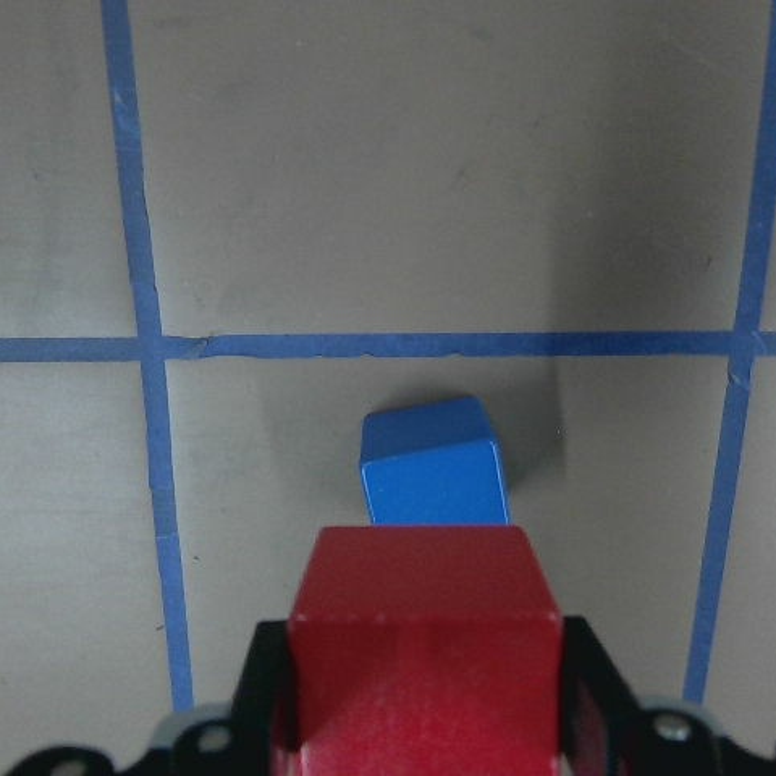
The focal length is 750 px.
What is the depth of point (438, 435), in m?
0.28
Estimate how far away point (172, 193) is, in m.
0.28
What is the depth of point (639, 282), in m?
0.29
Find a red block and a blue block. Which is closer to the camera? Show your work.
Red block: pixel (427, 629), depth ≈ 13.3 cm
Blue block: pixel (430, 456), depth ≈ 26.2 cm
Comparison: 13.3 < 26.2
Answer: red block
